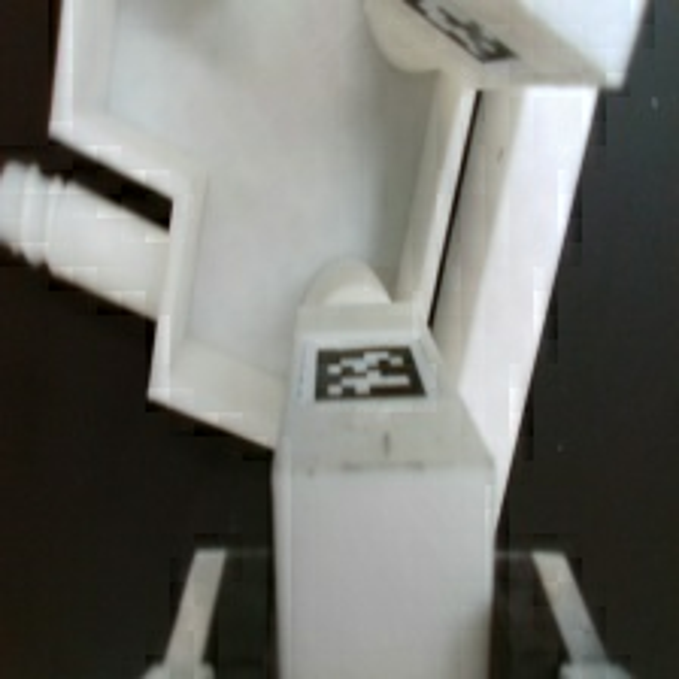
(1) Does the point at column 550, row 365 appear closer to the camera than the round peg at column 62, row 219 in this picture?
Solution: nope
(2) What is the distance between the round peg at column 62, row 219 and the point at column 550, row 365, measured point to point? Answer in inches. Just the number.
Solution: 6.2
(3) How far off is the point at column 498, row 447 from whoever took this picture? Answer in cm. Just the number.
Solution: 14.2
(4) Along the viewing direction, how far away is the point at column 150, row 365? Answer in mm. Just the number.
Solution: 156
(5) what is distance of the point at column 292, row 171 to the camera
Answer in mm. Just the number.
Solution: 149
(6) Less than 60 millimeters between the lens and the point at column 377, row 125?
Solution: nope
